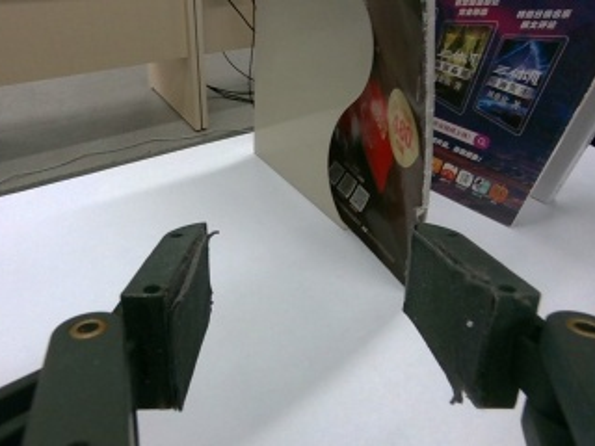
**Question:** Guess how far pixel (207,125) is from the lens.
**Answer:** 1784 mm

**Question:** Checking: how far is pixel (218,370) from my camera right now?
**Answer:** 226 mm

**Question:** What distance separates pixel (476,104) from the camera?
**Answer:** 329 mm

